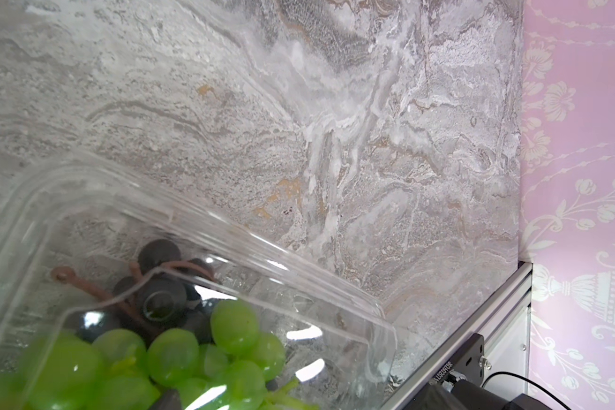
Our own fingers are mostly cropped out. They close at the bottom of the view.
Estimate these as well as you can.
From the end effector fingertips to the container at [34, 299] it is 117 mm.
